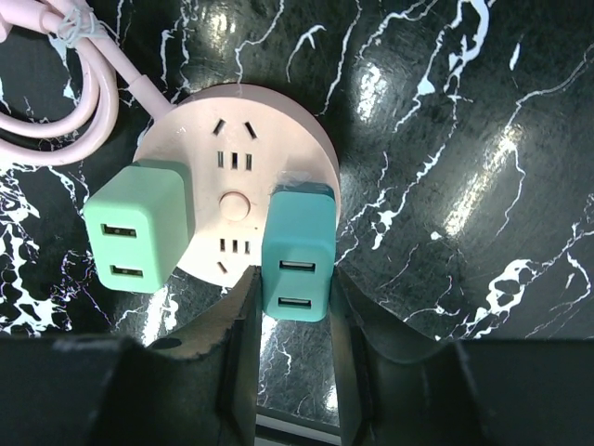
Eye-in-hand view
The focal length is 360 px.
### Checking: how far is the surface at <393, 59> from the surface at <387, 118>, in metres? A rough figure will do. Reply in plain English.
Approximately 0.03 meters.

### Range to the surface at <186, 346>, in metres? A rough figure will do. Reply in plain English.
Depth: 0.07 meters.

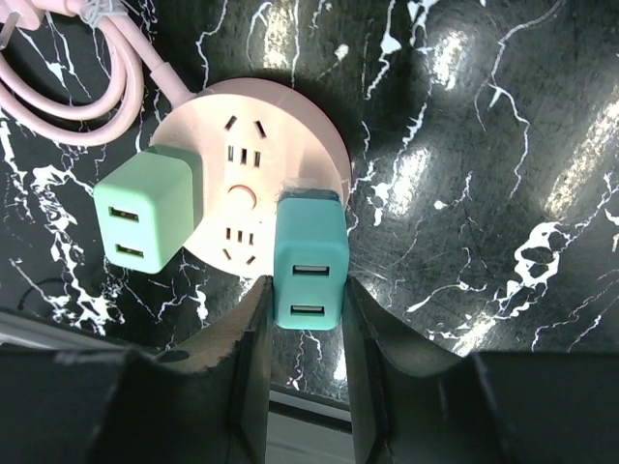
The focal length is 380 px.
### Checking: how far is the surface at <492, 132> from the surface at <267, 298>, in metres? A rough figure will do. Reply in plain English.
Approximately 0.13 meters.

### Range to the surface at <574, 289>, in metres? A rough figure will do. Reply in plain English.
Depth: 0.21 meters.

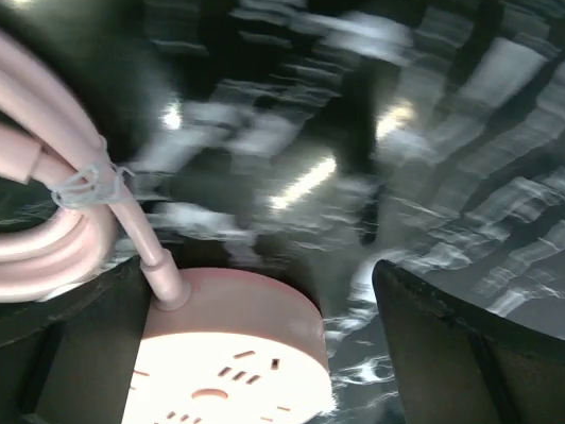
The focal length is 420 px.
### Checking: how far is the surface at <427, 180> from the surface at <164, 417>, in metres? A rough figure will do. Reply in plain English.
Approximately 0.14 meters.

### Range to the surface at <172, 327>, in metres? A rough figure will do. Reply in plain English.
Depth: 0.14 meters.

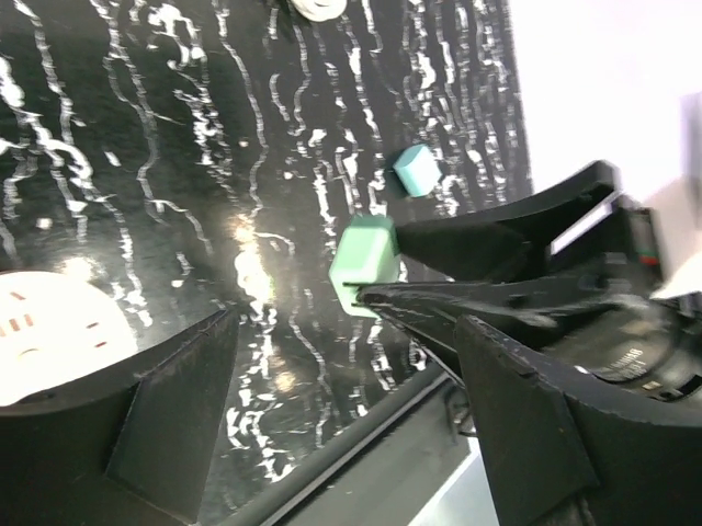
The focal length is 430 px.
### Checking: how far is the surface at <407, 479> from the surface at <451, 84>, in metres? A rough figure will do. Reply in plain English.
Approximately 0.50 meters.

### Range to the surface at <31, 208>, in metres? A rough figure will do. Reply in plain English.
Depth: 0.25 meters.

